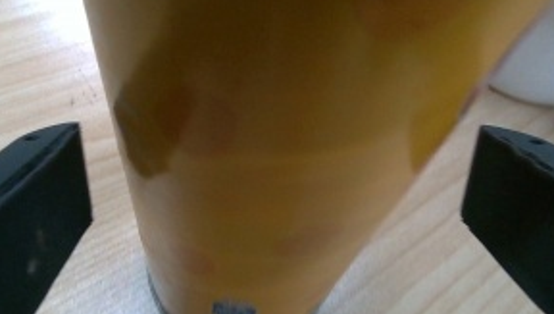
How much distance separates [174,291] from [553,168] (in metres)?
0.09

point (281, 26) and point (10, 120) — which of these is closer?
point (281, 26)

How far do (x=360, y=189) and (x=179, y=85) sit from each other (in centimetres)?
3.9

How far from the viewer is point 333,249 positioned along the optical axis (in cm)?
8.4

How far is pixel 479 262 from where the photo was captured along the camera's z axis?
0.18 meters

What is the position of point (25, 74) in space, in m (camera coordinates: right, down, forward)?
(-0.127, -0.042, 0.201)

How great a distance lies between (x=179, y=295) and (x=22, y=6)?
0.21 meters

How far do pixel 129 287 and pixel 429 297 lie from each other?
114 mm

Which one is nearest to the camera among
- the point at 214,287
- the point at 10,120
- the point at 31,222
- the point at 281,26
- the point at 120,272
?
the point at 281,26

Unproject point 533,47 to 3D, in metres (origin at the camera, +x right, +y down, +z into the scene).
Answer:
(0.127, -0.055, 0.214)

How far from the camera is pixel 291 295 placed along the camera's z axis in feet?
0.35

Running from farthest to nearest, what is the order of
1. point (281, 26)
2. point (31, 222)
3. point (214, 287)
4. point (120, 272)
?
point (120, 272), point (214, 287), point (31, 222), point (281, 26)

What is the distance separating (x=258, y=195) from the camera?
0.214ft

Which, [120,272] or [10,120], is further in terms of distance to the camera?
[10,120]

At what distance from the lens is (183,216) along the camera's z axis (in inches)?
2.92

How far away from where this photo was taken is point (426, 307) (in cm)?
16.3

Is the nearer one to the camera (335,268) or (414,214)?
(335,268)

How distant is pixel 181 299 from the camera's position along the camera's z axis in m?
0.11

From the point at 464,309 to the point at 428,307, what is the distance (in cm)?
1.4

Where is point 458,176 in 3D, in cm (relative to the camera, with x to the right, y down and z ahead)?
(8.5, 0.9, 20.3)

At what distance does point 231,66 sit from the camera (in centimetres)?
5.3

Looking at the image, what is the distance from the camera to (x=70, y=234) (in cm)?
8.2

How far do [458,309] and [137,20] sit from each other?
162 mm
